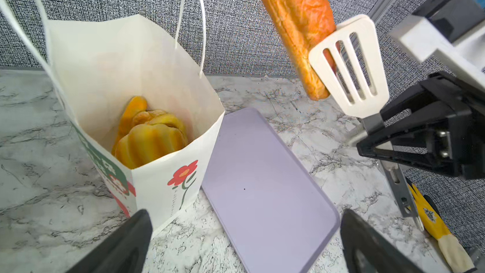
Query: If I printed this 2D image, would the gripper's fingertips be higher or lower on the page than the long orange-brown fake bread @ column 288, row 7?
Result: In the 2D image, the gripper's fingertips appear lower than the long orange-brown fake bread @ column 288, row 7.
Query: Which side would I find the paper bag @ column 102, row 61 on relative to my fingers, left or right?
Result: Left, as far as I can tell.
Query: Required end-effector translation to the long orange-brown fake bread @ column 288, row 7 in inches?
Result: You'd move 1.5 in to the right, 3.4 in up and 4.3 in forward.
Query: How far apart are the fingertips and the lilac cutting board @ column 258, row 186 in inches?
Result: The fingertips are 15.5 in from the lilac cutting board @ column 258, row 186.
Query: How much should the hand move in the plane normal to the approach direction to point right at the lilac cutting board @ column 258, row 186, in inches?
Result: In gripper coordinates, pointing the fingers straight at the lilac cutting board @ column 258, row 186 calls for a shift of 1.5 in to the right and 10.9 in down.
